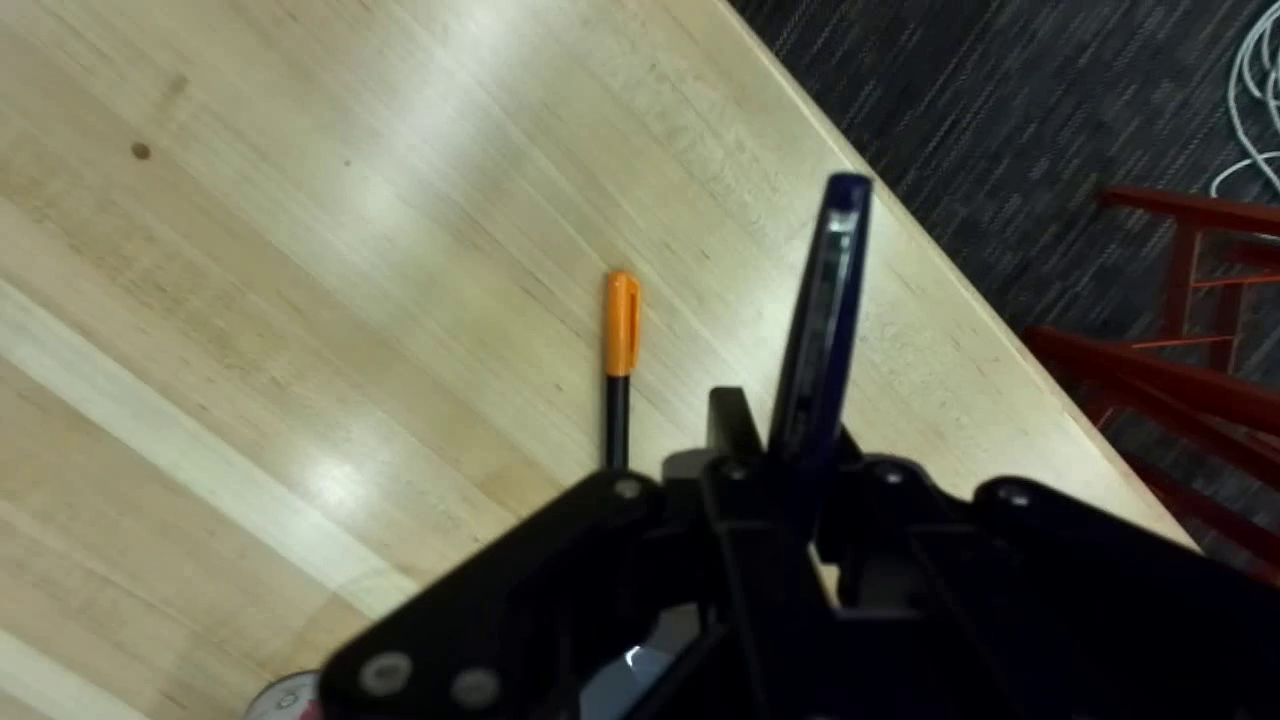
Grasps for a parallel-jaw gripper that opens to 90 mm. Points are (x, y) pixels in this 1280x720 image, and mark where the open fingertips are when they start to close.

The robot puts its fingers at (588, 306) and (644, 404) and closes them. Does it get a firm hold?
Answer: No

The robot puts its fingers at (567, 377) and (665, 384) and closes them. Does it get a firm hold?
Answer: Yes

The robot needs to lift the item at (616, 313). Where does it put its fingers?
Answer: [[575, 362], [660, 368]]

